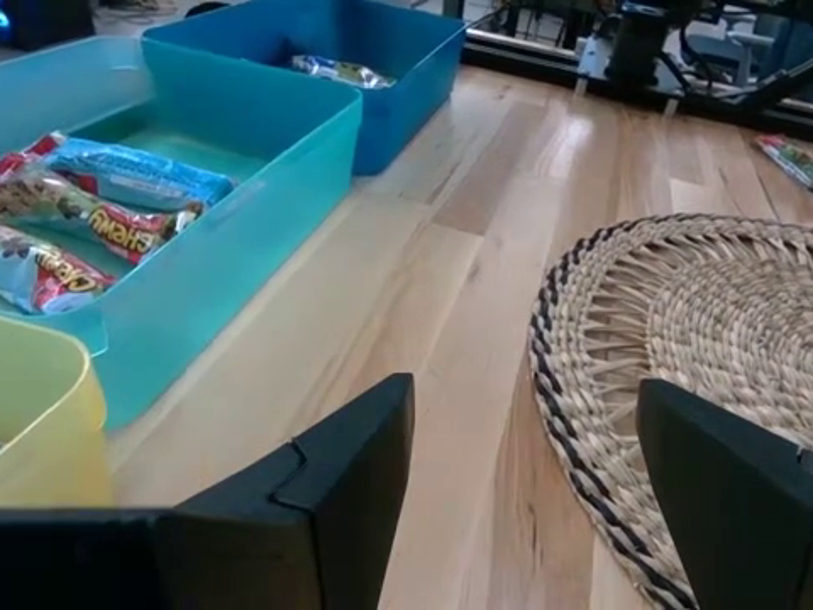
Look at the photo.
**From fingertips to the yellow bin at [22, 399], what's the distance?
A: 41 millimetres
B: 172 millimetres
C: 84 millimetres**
B

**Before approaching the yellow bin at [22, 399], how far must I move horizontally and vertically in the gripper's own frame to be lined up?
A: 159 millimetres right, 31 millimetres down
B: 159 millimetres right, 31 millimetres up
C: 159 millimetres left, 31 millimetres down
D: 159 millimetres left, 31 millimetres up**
C

